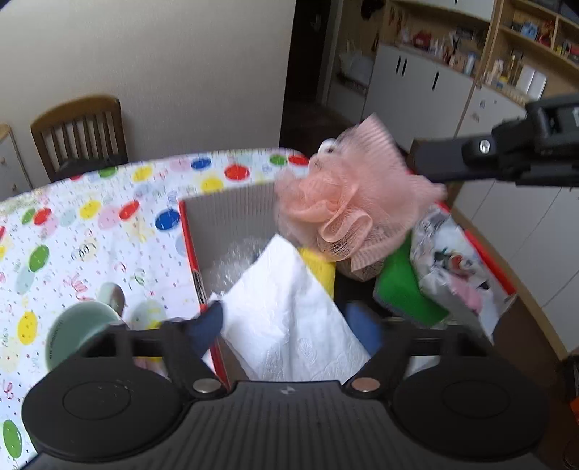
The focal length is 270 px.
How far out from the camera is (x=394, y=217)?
0.165 meters

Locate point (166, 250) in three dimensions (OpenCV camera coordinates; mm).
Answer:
(-152, 11, 322)

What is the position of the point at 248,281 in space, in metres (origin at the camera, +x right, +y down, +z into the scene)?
(-0.029, 0.029, 0.198)

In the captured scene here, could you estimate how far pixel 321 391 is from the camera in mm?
57

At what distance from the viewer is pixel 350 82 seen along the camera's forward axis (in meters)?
2.357

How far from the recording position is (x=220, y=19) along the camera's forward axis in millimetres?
759

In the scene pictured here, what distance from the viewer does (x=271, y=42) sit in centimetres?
91.1

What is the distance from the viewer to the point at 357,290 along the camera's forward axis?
0.718ft

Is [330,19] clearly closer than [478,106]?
No

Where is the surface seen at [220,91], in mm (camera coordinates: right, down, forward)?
(-279, -628, 991)

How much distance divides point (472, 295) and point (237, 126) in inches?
47.02

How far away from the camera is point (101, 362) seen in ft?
0.192

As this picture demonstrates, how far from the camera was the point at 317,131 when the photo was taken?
2.325 metres

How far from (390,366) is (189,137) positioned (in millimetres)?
1220

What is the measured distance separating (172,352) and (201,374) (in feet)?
0.054

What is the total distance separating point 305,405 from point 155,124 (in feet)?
3.922

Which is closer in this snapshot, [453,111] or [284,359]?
[284,359]

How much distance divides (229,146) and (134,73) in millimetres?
574

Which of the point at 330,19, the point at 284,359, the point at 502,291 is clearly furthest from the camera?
the point at 330,19

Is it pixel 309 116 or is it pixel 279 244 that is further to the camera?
pixel 309 116

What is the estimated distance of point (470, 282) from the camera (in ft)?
0.581

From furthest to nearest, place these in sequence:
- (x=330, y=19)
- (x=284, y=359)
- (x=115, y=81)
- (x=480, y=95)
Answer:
(x=330, y=19) > (x=480, y=95) > (x=115, y=81) > (x=284, y=359)

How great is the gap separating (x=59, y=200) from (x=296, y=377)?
491 mm
